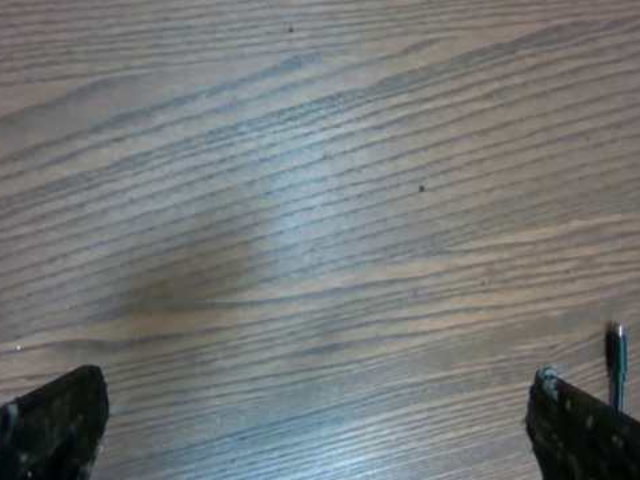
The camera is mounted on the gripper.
<question>What distance separates pixel column 218, row 62 from pixel column 516, row 283?
(A) 10 cm
(B) 14 cm
(C) 21 cm</question>
<answer>C</answer>
<question>What distance separates pixel column 375, row 416 from pixel column 427, row 238?
(A) 11 cm
(B) 20 cm</question>
<answer>A</answer>
<question>What distance separates pixel column 298, row 458 from pixel column 176, row 64?
(A) 22 cm
(B) 94 cm
(C) 11 cm
(D) 45 cm</question>
<answer>A</answer>
<question>40 cm: is pixel column 218, row 62 farther than that from the camera?
(A) No
(B) Yes</question>
<answer>A</answer>
<question>Estimate the camera's range to pixel column 516, row 283.
(A) 8 cm
(B) 4 cm
(C) 14 cm
(D) 26 cm</question>
<answer>D</answer>
<question>Checking: how far is pixel column 176, row 64 from my camera right now?
(A) 47 cm
(B) 22 cm
(C) 10 cm</question>
<answer>B</answer>
